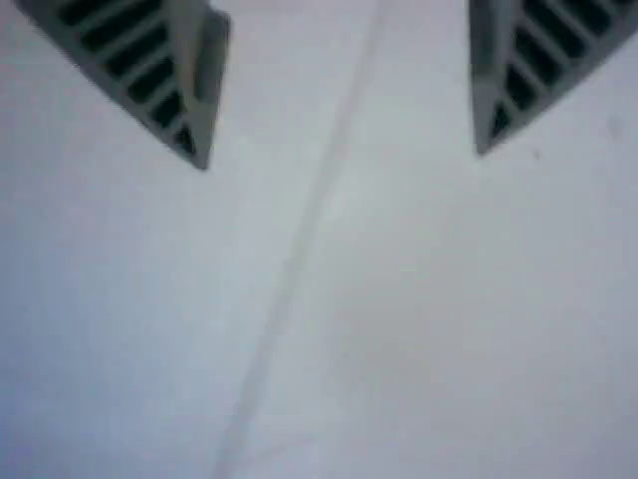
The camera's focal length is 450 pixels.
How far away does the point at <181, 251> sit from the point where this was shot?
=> Around 16.1cm
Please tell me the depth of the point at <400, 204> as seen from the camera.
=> Around 15.6cm
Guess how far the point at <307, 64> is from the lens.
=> Around 14.7cm
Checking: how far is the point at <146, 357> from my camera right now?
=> Around 17.0cm
